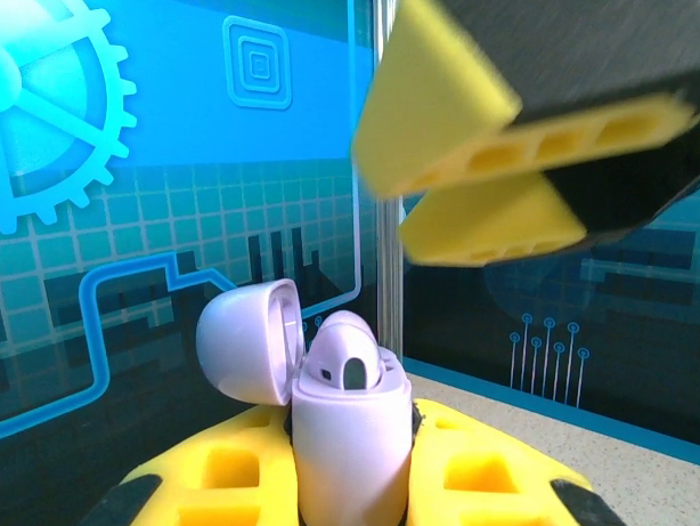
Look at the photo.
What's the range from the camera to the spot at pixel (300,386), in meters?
I'd say 0.071 meters.

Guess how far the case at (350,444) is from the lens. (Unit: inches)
It's 2.6 inches away.

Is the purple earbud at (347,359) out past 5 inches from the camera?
Nope.

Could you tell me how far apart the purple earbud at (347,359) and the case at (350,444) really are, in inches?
approx 0.5 inches

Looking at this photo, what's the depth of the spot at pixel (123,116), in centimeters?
About 49.9 centimeters from the camera.

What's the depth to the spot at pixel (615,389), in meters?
Its depth is about 0.682 meters.

